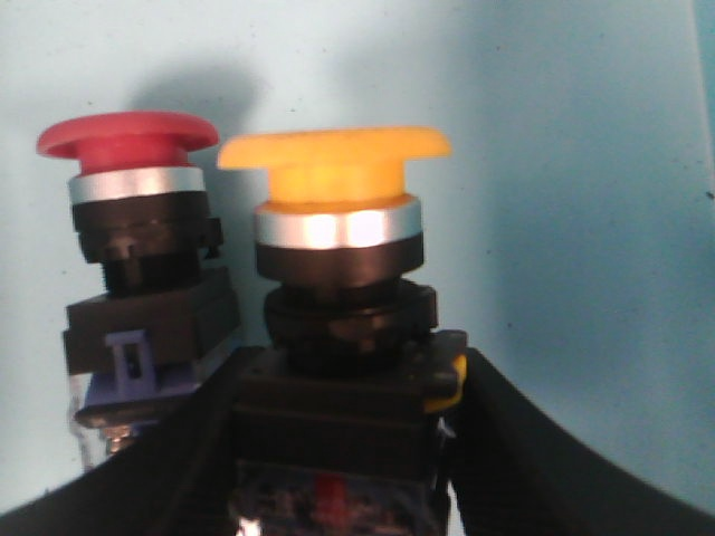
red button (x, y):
(129, 156)
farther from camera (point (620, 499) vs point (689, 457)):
point (689, 457)
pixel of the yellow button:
(336, 197)
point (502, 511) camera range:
6.1 cm
